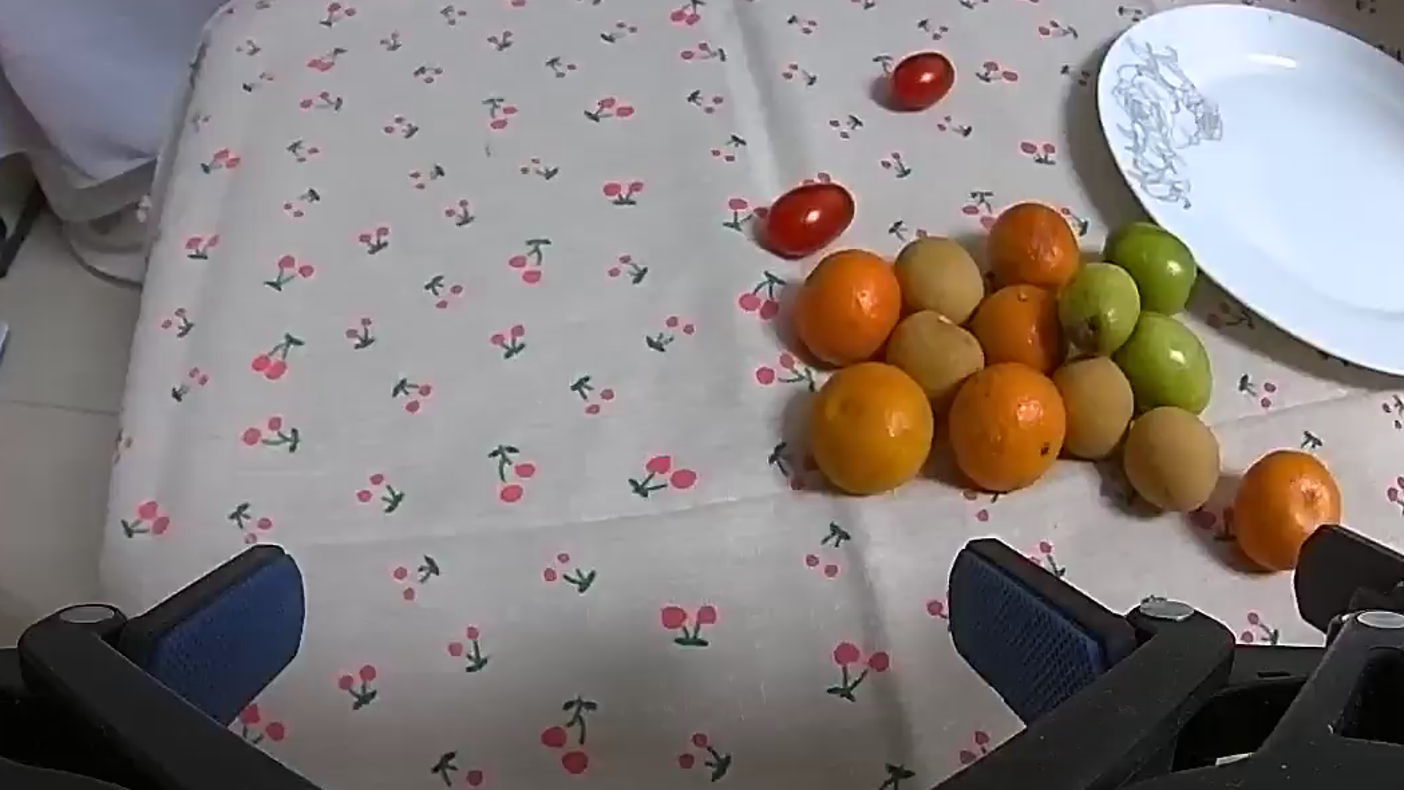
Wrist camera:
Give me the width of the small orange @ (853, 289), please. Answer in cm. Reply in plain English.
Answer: Around 2.8cm across.
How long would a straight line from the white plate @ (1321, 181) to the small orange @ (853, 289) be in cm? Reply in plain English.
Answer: I'd say 21.5cm.
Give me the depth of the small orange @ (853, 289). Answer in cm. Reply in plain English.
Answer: It's 27.7cm away.
